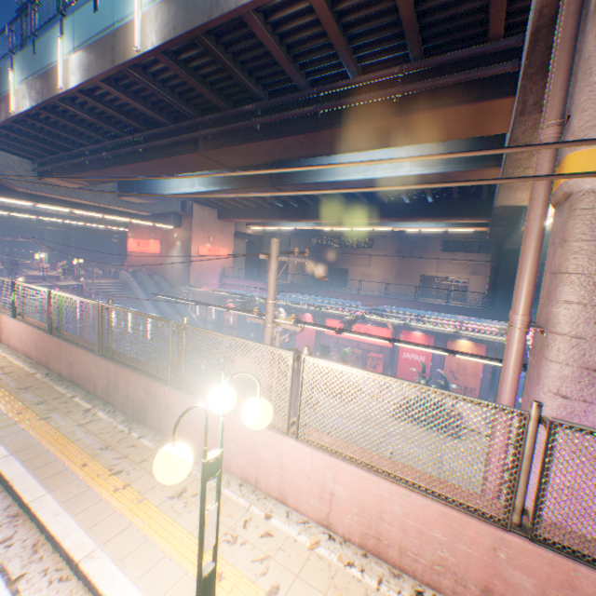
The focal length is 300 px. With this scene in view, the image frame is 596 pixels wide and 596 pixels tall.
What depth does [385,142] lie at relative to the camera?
10352mm

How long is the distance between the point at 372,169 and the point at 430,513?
14.3 m

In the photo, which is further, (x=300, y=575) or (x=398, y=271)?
(x=398, y=271)

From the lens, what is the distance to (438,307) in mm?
24172

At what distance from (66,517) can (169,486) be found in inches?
47.6

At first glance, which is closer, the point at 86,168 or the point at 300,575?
the point at 300,575

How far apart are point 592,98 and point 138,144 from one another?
1712 centimetres

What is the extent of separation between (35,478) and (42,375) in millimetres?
4484

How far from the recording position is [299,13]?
748 cm

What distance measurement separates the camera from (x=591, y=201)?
3.66 metres

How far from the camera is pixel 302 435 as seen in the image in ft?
13.1

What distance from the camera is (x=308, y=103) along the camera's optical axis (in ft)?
32.9

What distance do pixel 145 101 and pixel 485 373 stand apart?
2690 centimetres

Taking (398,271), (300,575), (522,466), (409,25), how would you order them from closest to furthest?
1. (522,466)
2. (300,575)
3. (409,25)
4. (398,271)

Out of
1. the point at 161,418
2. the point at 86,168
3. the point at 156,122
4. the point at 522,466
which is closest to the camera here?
the point at 522,466

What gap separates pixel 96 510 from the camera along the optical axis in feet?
12.9

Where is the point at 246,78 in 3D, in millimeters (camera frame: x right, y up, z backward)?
(-1699, 7210, -9797)

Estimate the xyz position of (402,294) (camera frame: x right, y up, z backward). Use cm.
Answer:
(1600, 50, -4550)

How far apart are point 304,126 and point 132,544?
441 inches

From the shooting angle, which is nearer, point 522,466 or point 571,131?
point 522,466

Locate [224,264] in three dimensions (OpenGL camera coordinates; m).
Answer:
(-9.09, 4.11, -37.06)

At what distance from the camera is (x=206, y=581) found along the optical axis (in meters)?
2.76

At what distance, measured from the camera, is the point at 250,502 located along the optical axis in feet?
14.0
